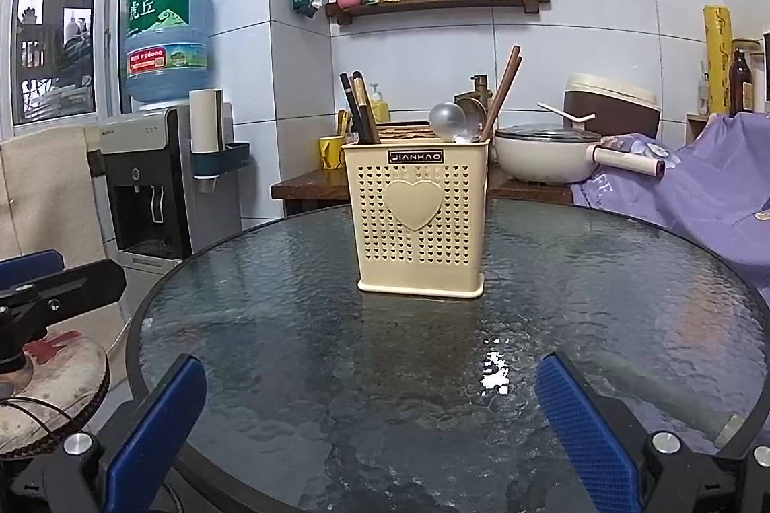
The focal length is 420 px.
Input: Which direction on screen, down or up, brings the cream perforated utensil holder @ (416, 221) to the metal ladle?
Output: Up
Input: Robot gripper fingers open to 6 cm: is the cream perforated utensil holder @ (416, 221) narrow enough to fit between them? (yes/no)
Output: No
